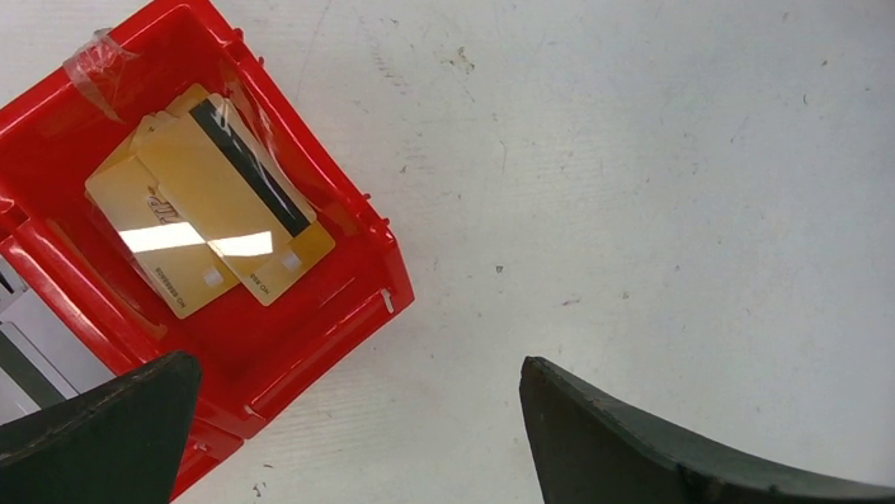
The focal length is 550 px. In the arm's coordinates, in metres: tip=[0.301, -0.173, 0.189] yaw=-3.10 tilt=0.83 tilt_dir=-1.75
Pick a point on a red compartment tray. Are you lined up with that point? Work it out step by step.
Red compartment tray: pixel (17, 169)
Going straight down, the gripper lands at: (299, 310)
Error right in the picture ≈ -0.121 m
Error up in the picture ≈ 0.066 m
Picture right, in the arm's axes = (cos(yaw), sin(yaw)) = (cos(-3.10), sin(-3.10)) = (-0.999, -0.042)
Picture up, in the arm's axes = (-sin(yaw), cos(yaw)) = (0.042, -0.999)
Move = error right × picture right + error up × picture up = -0.121 × (-0.999, -0.042) + 0.066 × (0.042, -0.999) = (0.124, -0.061) m
New position = tip + move = (0.301, -0.173) + (0.124, -0.061) = (0.425, -0.234) m
Length of the move = √(0.124² + (-0.061)²) = 0.138 m
Lined up (within 0.02 m)? 0.138 ≥ 0.02, so no
